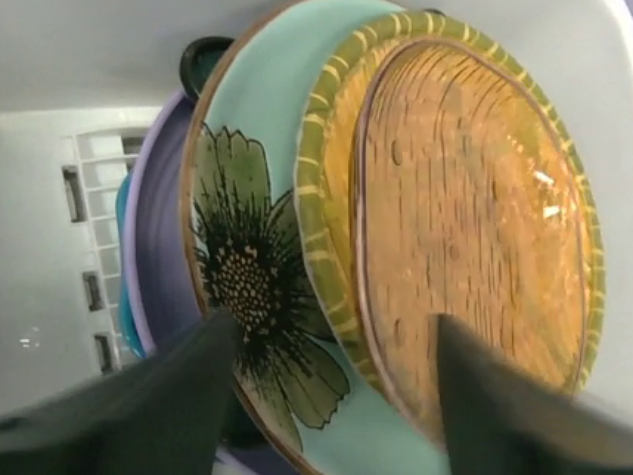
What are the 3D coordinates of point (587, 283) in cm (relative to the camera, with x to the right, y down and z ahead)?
(13.1, 2.2, 26.9)

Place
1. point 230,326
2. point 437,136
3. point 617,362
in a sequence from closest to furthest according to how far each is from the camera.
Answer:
1. point 230,326
2. point 437,136
3. point 617,362

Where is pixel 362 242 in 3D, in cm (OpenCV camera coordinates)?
(1.5, 0.2, 18.9)

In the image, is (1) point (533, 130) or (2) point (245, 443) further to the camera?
(1) point (533, 130)

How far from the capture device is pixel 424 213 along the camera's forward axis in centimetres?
22.7

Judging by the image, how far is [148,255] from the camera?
19.8 centimetres

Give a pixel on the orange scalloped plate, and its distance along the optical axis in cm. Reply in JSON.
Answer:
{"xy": [478, 223], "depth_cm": 24.8}

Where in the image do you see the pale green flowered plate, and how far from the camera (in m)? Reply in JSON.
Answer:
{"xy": [250, 252], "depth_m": 0.187}

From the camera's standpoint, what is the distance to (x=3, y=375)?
0.269 meters

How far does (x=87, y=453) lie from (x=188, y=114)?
16.4 centimetres

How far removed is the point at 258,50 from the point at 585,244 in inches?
7.21

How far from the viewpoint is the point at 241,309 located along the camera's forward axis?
0.175m

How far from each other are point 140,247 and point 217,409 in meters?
0.084

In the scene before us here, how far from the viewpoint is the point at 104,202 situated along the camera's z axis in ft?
0.977

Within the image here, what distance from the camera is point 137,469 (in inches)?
3.37

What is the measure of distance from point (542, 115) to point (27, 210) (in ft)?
0.825

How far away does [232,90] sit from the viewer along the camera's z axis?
0.608 feet

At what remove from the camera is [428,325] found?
21.1 cm

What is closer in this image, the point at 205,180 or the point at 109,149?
the point at 205,180
